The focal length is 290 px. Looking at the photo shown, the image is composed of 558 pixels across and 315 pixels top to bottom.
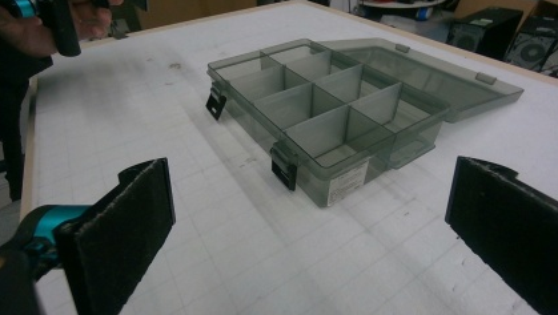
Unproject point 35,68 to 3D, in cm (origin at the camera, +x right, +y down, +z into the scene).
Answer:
(-29.2, -10.7, 34.3)

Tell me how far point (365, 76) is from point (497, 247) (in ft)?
0.808

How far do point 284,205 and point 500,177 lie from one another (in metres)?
0.154

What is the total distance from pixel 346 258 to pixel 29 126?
13.61 inches

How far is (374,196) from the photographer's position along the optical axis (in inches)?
8.35

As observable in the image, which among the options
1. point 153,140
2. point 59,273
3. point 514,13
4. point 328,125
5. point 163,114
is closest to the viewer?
point 59,273

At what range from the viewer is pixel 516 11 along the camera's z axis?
1452 millimetres

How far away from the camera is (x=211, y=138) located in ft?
0.899

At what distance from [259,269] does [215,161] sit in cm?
10.7

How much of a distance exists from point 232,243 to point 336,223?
0.230ft

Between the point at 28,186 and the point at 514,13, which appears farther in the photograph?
the point at 514,13

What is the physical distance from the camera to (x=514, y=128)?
267 millimetres

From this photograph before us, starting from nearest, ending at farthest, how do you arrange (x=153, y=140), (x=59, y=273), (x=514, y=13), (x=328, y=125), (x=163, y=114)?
(x=59, y=273) → (x=328, y=125) → (x=153, y=140) → (x=163, y=114) → (x=514, y=13)

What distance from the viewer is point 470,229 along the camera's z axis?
7.4 cm

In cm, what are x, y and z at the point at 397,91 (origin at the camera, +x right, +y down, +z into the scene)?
(10.6, -5.9, 25.8)

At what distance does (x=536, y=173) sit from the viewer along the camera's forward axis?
0.222 metres

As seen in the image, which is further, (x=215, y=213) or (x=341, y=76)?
(x=341, y=76)

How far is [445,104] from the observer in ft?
0.749

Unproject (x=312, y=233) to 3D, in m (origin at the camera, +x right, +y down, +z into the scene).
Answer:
(0.022, 0.050, 0.191)

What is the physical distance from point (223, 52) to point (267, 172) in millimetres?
274

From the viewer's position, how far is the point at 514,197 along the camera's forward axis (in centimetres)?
6.2

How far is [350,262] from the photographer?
174mm

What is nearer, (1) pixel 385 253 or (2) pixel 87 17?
(1) pixel 385 253
